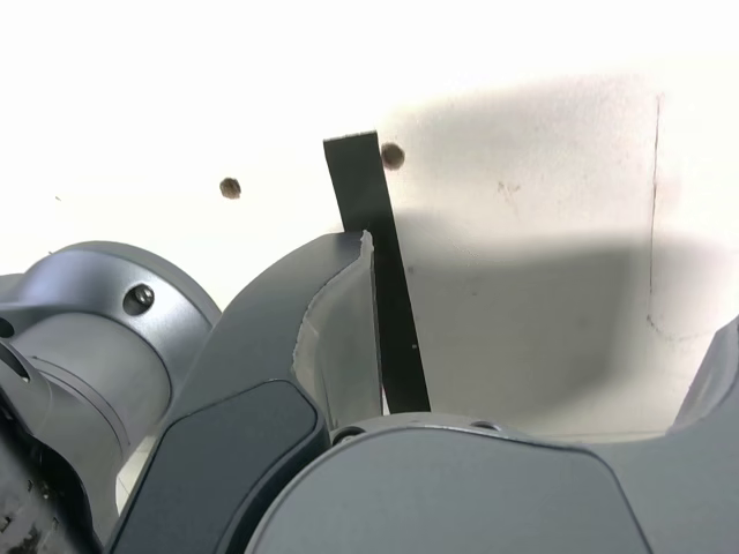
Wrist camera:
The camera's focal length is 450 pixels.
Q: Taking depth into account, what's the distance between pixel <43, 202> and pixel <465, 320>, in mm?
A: About 186mm apart.
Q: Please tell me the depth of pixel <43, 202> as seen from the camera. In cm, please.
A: The depth is 19.1cm.
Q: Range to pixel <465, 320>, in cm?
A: Roughly 18.8cm.
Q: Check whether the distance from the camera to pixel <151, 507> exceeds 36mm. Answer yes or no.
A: Yes
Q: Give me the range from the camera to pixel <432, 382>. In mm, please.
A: Its depth is about 206mm.
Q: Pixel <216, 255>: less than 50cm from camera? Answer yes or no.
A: Yes
